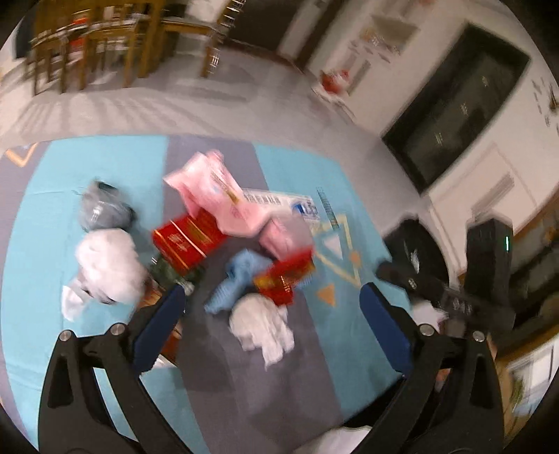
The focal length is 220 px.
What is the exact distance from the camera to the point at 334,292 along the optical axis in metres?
0.288

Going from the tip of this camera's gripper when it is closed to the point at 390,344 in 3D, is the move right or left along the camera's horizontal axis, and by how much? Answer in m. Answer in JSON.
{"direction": "right", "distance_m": 0.052}

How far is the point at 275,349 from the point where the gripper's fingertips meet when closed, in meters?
0.102

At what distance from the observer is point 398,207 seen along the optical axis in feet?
4.182

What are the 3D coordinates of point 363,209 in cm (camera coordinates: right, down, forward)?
(20.3, -3.1, 43.9)

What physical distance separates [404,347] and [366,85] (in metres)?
2.472

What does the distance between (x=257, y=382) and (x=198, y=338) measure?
8.0 centimetres

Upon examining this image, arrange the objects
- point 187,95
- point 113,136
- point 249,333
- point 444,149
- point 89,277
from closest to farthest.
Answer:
point 89,277, point 249,333, point 113,136, point 187,95, point 444,149

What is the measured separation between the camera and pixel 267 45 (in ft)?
9.834

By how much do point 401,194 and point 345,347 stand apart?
5.107 feet

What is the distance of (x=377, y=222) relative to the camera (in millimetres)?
1054

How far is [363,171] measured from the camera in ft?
4.361

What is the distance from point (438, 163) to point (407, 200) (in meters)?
0.802

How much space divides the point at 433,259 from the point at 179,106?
1281mm

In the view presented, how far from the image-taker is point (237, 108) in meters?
1.147

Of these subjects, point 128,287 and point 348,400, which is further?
point 348,400

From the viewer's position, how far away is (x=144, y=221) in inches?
9.08

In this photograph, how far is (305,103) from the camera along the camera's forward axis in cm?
168.6

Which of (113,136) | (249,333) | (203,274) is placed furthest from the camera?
(113,136)

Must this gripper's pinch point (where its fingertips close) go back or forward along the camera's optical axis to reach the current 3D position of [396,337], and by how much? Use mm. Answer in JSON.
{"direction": "back", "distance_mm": 62}

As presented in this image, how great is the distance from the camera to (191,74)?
125.1 centimetres

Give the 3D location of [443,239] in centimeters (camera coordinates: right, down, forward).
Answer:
(144.6, 13.2, 136.6)

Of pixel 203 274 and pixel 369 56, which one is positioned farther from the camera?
pixel 369 56

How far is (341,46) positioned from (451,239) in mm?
2661

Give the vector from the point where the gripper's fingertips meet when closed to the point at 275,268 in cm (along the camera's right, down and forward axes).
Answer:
(0.5, 0.9, 8.0)

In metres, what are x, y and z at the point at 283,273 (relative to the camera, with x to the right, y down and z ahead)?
(0.012, 0.049, 0.210)

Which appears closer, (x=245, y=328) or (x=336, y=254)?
(x=245, y=328)
